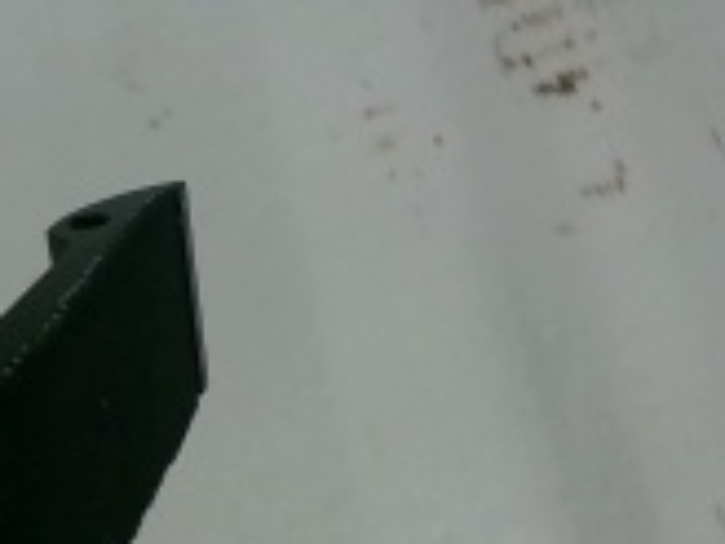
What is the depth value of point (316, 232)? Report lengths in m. 0.277 metres from the camera.
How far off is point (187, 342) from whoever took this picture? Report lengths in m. Roughly 0.102 metres from the viewpoint.
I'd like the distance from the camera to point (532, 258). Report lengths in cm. Estimated at 26.7 centimetres.
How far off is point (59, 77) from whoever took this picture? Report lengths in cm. Close to 29.8 centimetres.
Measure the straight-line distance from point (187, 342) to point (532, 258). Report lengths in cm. Just about 17.8 centimetres.
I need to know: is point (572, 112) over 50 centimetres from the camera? No.
